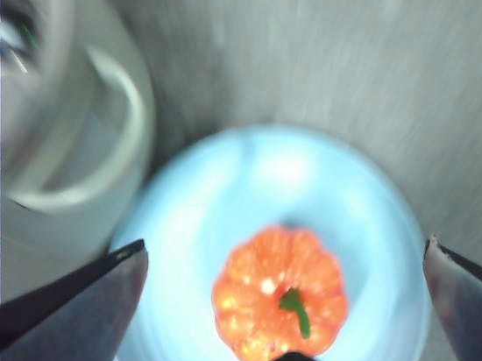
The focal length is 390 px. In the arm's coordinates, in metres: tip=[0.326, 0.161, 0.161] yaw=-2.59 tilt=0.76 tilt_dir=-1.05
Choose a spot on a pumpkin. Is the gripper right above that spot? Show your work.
Pumpkin: at (280, 301)
Spot straight below the gripper: (280, 281)
Gap right in the picture ≈ 0.000 m
Gap up in the picture ≈ -0.010 m
Picture right, in the arm's axes = (cos(yaw), sin(yaw)) = (cos(-2.59), sin(-2.59)) = (-0.852, -0.524)
Picture up, in the arm's axes = (-sin(yaw), cos(yaw)) = (0.524, -0.852)
Move = gap right · picture right + gap up · picture up = 0.000 · (-0.852, -0.524) + (-0.010) · (0.524, -0.852) = (-0.005, 0.009) m
Goal = tip + move = (0.326, 0.161) + (-0.005, 0.009) = (0.321, 0.170) m
Length of the move = √((-0.005)² + 0.009²) = 0.010 m
Lined up (within 0.02 m)? 0.010 < 0.02, so yes
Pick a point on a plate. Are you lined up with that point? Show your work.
Plate: at (264, 180)
Spot straight below the gripper: (280, 281)
Gap right in the picture ≈ -0.013 m
Gap up in the picture ≈ 0.077 m
Picture right, in the arm's axes = (cos(yaw), sin(yaw)) = (cos(-2.59), sin(-2.59)) = (-0.852, -0.524)
Picture up, in the arm's axes = (-sin(yaw), cos(yaw)) = (0.524, -0.852)
Move = gap right · picture right + gap up · picture up = -0.013 · (-0.852, -0.524) + 0.077 · (0.524, -0.852) = (0.051, -0.059) m
Goal = tip + move = (0.326, 0.161) + (0.051, -0.059) = (0.377, 0.102) m
Length of the move = √(0.051² + (-0.059)²) = 0.078 m
Lined up (within 0.02 m)? 0.078 ≥ 0.02, so no
